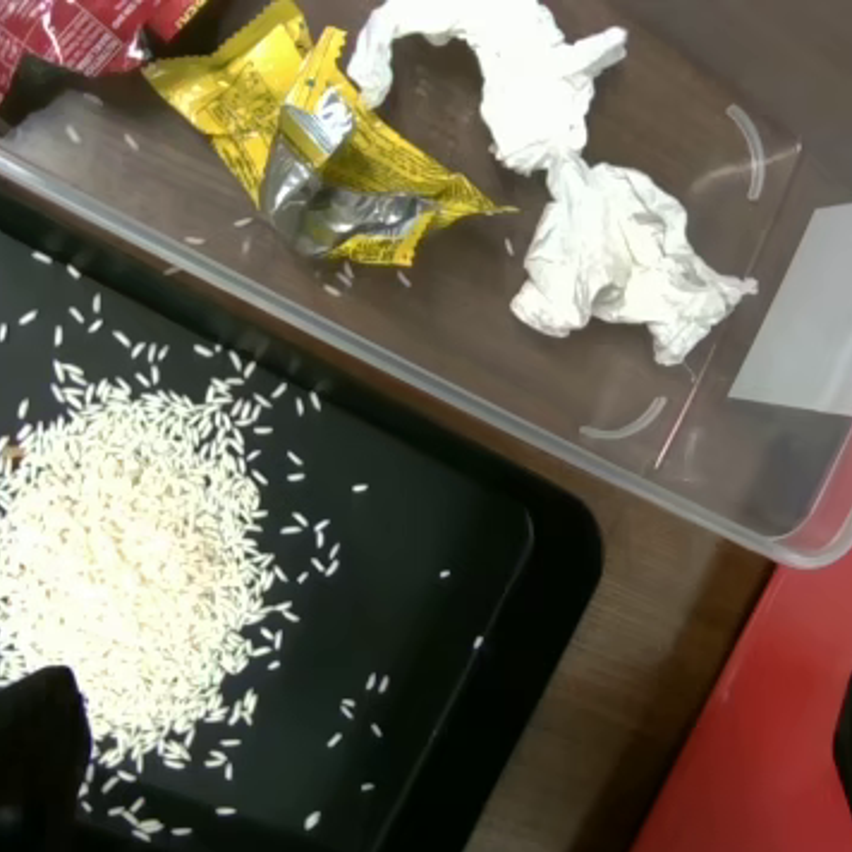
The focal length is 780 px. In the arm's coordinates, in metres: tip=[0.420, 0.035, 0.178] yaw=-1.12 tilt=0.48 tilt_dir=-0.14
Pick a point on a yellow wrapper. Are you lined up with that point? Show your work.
Yellow wrapper: at (252, 92)
Spot straight below the gripper: (316, 498)
Offset right in the picture ≈ -0.021 m
Offset up in the picture ≈ 0.133 m
Picture right, in the arm's axes = (cos(yaw), sin(yaw)) = (cos(-1.12), sin(-1.12)) = (0.436, -0.900)
Picture up, in the arm's axes = (-sin(yaw), cos(yaw)) = (0.900, 0.436)
Move = offset right × picture right + offset up × picture up = -0.021 × (0.436, -0.900) + 0.133 × (0.900, 0.436) = (0.111, 0.077) m
Target = tip + move = (0.420, 0.035) + (0.111, 0.077) = (0.531, 0.112) m
Length of the move = √(0.111² + 0.077²) = 0.135 m
Lined up (within 0.02 m)? 0.135 ≥ 0.02, so no
